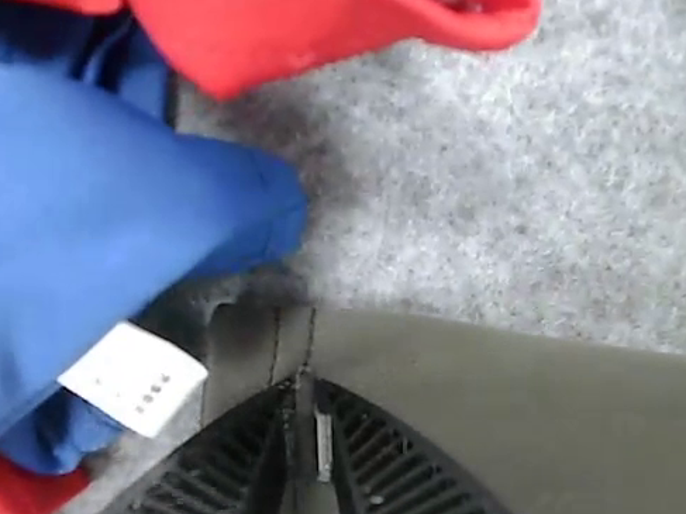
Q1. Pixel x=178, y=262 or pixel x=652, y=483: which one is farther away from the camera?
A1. Pixel x=652, y=483.

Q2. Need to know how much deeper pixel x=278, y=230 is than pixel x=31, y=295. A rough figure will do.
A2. 3 cm.

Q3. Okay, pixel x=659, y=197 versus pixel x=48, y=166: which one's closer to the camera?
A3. Pixel x=48, y=166.

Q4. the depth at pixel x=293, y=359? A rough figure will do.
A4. 12 cm.

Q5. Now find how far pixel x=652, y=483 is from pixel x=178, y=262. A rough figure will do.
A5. 10 cm.

